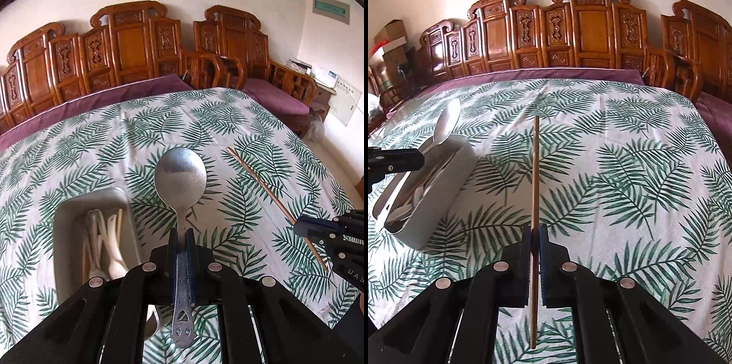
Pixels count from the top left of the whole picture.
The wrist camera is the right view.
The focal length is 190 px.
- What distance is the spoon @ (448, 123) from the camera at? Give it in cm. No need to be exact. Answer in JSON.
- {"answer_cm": 16}
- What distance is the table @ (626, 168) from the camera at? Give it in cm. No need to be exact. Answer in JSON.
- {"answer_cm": 28}
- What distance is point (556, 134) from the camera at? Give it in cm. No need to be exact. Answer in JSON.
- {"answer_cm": 36}
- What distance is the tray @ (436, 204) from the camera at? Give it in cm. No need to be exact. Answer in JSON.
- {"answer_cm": 24}
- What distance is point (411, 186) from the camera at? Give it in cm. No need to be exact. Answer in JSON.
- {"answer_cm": 29}
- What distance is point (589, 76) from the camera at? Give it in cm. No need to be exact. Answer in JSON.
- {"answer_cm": 88}
